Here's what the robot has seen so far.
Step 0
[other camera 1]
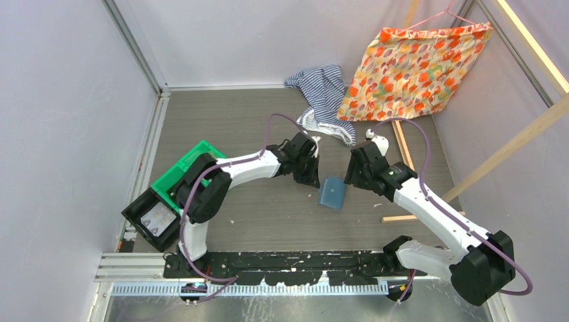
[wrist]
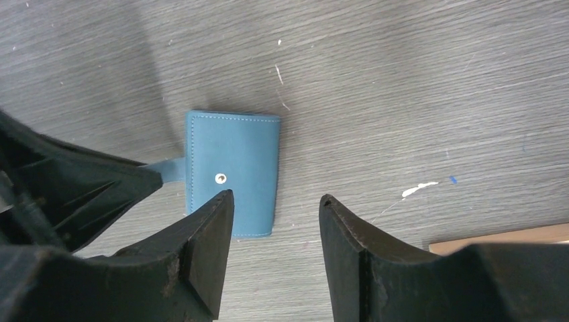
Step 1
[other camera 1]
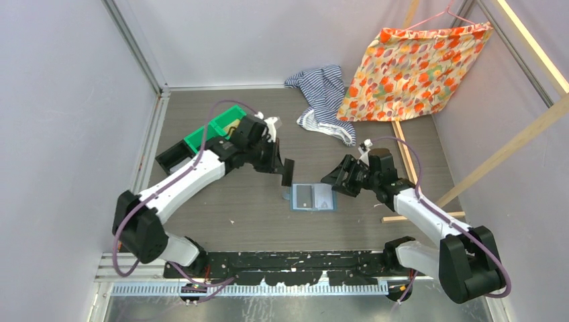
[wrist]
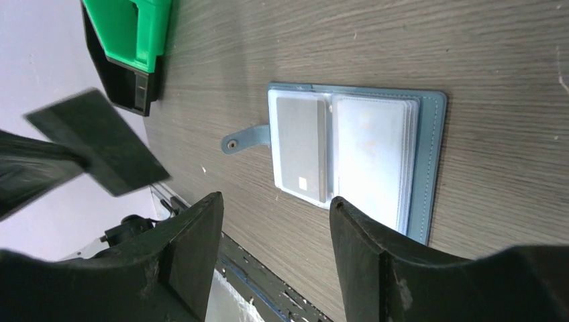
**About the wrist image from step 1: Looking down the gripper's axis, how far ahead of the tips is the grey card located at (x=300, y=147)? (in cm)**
8.6

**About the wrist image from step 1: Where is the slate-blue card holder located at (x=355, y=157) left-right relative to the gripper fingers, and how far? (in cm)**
right by 5.5

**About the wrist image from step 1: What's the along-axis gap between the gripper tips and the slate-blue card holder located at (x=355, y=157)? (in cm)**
5.2

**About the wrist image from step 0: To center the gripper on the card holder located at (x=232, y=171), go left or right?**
left

